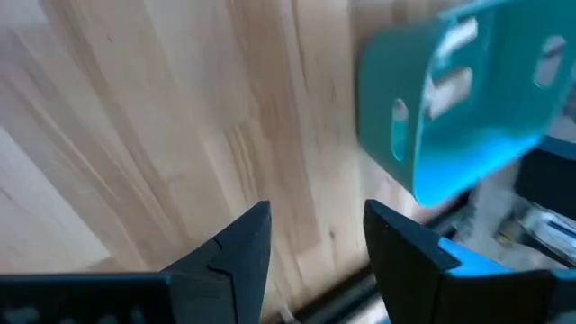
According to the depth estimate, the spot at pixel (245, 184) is 24.1 cm from the camera.
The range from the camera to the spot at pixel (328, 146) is 26.9 cm.
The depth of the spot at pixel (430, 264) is 6.2 cm.
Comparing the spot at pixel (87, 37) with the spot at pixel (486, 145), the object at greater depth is the spot at pixel (486, 145).
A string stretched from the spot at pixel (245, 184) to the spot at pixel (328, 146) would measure 8.4 cm.
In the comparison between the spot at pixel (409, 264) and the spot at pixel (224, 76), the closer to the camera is the spot at pixel (409, 264).
